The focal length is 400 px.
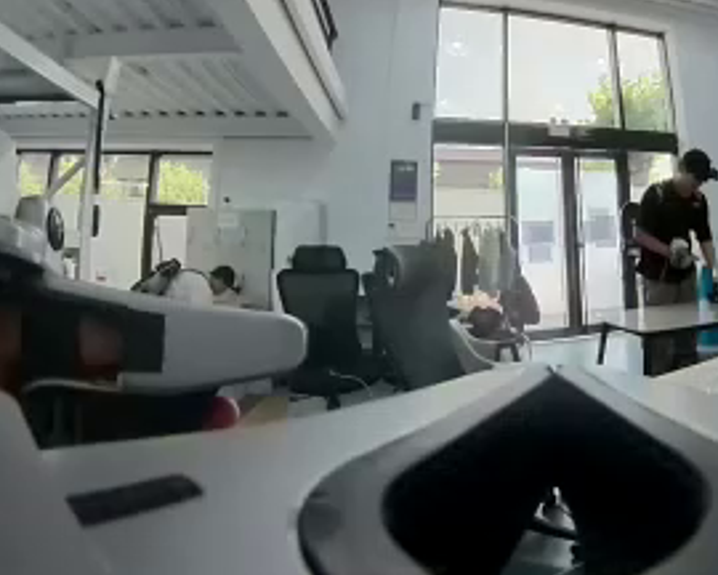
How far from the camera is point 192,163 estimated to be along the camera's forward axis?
4961mm

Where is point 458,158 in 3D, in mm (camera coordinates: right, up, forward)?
(1088, 1483, 4483)

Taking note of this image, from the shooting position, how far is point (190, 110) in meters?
4.550

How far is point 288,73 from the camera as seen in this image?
2717mm

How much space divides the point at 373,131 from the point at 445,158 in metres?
0.880

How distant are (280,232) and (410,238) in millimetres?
1309

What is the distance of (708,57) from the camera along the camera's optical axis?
3.499m

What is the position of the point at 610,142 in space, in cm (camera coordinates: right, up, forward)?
(307.3, 177.9, 415.2)

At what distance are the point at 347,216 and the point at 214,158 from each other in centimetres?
165.7

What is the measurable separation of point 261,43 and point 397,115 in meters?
2.303

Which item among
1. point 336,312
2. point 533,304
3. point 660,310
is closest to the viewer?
point 660,310

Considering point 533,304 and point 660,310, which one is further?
point 533,304

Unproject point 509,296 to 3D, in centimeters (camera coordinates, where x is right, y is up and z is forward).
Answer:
(158.0, -14.8, 425.2)

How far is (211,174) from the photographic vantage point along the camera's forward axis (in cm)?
467.9

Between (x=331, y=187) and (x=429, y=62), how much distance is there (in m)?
1.842

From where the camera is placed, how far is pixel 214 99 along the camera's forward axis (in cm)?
417.8

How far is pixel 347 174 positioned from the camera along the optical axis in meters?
4.439

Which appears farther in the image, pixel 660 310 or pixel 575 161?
pixel 575 161

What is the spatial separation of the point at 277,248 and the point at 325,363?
1.753m

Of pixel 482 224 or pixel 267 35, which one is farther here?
pixel 482 224

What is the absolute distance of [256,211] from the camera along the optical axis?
4235 millimetres

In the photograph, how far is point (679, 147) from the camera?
12.767 feet

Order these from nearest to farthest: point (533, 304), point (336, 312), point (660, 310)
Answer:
point (660, 310) < point (336, 312) < point (533, 304)
